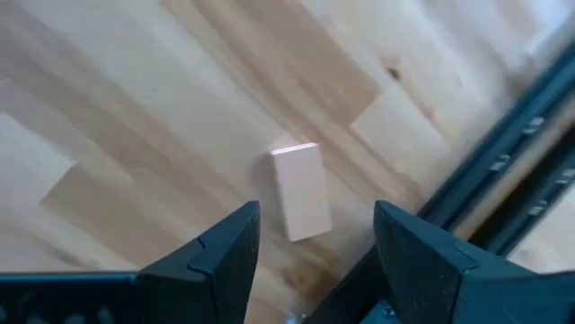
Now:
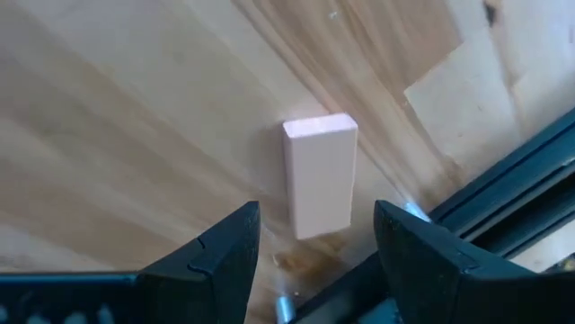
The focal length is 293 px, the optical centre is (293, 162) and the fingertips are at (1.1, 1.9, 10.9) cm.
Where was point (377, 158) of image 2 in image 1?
[346, 178]
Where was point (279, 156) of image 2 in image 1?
[270, 177]
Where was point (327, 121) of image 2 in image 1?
[299, 146]
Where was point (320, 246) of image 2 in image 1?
[316, 260]
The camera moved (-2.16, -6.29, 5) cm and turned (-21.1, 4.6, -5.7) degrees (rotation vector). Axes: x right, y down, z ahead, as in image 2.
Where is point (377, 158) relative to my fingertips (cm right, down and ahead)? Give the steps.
Same point in image 1: (346, 178)
Lens distortion: small
Without the rotation = (346, 178) rotated by (21.1, -4.6, 5.7) degrees = (327, 72)
Shift in y = 72 - 158 = -86 px
Pixels from centre = 72 - 162 = -90 px
Depth = (focal length * move down - pixels from centre * move ahead) / shift = (293 * (-6.29) - (-90) * 5) / (-86) = (-1842.97 - (-450)) / (-86) = -1392.97 / (-86) = 16.2 cm
Right of the camera = (x - centre x) * depth / focal length = (377 - 293) * 16.2 / 293 = 4.6 cm
Down from the camera = (y - centre y) * depth / focal length = (158 - 162) * 16.2 / 293 = -0.2 cm
Offset = (right, down, depth) - fingertips = (4.6, -0.2, 16.2) - (1.1, 1.9, 10.9) = (3.5, -2.1, 5.3) cm
Is that point where the fingertips would close? no
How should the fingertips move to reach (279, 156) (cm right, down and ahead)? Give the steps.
Same point in image 1: (270, 177)
Lens distortion: small
Without the rotation = (270, 177) rotated by (21.1, -4.6, 5.7) degrees = (248, 62)
Shift in y = 62 - 156 = -94 px
Pixels from centre = 62 - 162 = -100 px
Depth = (focal length * move down - pixels from centre * move ahead) / shift = (293 * (-6.29) - (-100) * 5) / (-94) = (-1842.97 - (-500)) / (-94) = -1342.97 / (-94) = 14.3 cm
Right of the camera = (x - centre x) * depth / focal length = (279 - 293) * 14.3 / 293 = -0.7 cm
Down from the camera = (y - centre y) * depth / focal length = (156 - 162) * 14.3 / 293 = -0.3 cm
Offset = (right, down, depth) - fingertips = (-0.7, -0.3, 14.3) - (1.1, 1.9, 10.9) = (-1.8, -2.2, 3.4) cm
Is that point where the fingertips would close? no
